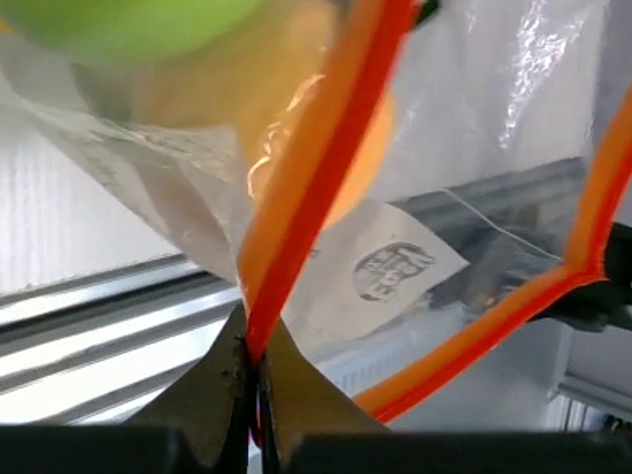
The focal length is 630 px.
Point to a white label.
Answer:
(392, 270)

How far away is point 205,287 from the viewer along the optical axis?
0.359 meters

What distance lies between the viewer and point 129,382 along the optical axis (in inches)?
13.20

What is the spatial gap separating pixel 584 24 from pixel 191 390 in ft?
2.426

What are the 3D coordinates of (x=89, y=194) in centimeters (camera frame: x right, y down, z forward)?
(-10.7, -2.0, 28.7)

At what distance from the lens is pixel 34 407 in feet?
0.958

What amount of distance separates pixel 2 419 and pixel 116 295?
79mm

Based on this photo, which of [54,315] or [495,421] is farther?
[495,421]

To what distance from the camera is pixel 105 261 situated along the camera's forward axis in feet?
0.996

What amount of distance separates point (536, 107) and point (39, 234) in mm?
546

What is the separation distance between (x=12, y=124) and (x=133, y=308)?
11.6cm

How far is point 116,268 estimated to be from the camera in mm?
310

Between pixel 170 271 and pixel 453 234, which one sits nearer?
pixel 170 271

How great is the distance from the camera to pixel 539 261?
592 millimetres

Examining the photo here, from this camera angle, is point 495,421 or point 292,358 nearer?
point 292,358

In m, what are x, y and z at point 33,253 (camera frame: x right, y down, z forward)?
(-0.128, 0.007, 0.272)

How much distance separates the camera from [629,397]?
87.5 centimetres

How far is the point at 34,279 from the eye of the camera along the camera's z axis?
0.276m
